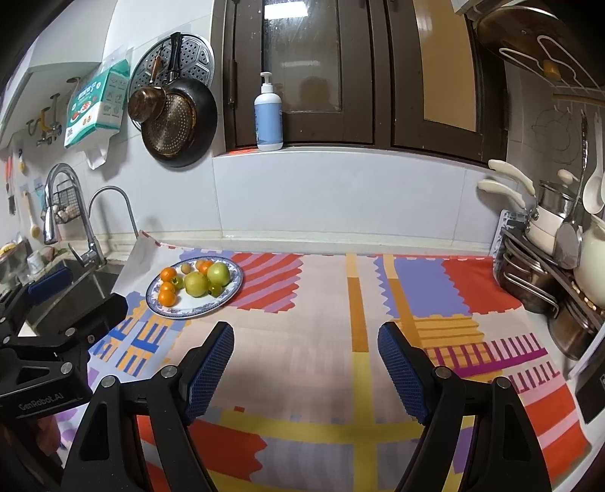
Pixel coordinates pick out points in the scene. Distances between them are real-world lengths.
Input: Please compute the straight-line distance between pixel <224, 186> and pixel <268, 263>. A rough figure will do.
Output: 0.21 metres
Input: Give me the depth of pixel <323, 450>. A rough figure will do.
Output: 0.19 metres
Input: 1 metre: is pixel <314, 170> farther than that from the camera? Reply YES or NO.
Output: NO
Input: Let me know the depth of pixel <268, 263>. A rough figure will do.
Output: 0.53 metres
